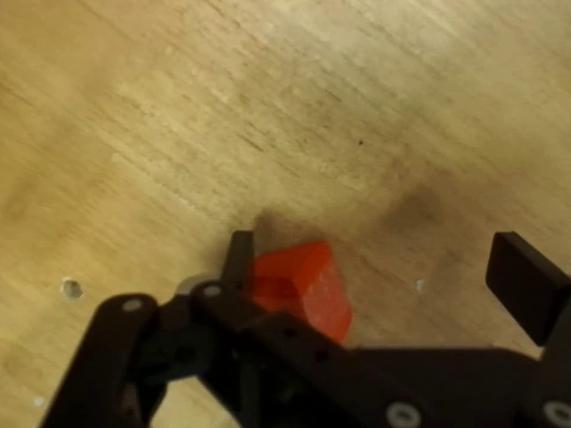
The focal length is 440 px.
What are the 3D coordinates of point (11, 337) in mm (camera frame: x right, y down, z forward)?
(-132, 60, 214)

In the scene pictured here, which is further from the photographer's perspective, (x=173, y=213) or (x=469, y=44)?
(x=173, y=213)

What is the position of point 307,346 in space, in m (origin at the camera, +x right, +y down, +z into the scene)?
(0.004, 0.026, 0.086)

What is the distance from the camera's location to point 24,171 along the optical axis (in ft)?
0.625

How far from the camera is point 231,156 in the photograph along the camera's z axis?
7.01 inches

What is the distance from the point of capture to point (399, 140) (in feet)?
0.553

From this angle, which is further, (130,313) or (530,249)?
(530,249)

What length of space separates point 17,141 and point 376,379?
18.2cm

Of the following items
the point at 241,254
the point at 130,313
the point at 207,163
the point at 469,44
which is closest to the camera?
the point at 130,313

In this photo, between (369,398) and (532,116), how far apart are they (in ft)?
0.450

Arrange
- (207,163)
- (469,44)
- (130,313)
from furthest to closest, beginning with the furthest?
1. (207,163)
2. (469,44)
3. (130,313)

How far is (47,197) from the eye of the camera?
7.57 inches

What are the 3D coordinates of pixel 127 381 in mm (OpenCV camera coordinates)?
(-30, 32, 84)

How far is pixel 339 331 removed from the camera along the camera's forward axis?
17.3 cm

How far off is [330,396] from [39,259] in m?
0.175

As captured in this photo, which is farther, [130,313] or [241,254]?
[241,254]

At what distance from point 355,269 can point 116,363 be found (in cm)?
11.6

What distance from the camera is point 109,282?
199 millimetres

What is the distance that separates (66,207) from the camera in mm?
193

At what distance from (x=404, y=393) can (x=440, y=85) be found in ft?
0.412

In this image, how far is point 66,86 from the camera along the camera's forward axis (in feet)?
0.589

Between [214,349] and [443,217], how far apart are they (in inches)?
4.18

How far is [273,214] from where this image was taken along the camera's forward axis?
18.2 cm
